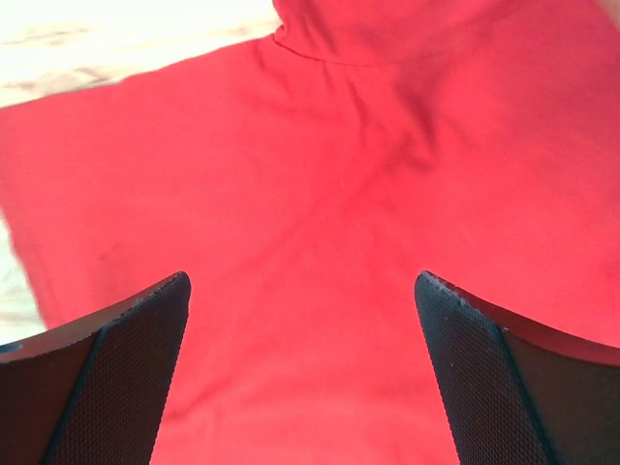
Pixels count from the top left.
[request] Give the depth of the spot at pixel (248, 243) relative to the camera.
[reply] 33.9 centimeters
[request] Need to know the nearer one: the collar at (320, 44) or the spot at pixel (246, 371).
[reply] the collar at (320, 44)
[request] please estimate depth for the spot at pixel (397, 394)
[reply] 32.7 centimeters
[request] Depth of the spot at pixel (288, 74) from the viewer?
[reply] 29.3 centimeters
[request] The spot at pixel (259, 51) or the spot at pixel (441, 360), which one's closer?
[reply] the spot at pixel (441, 360)
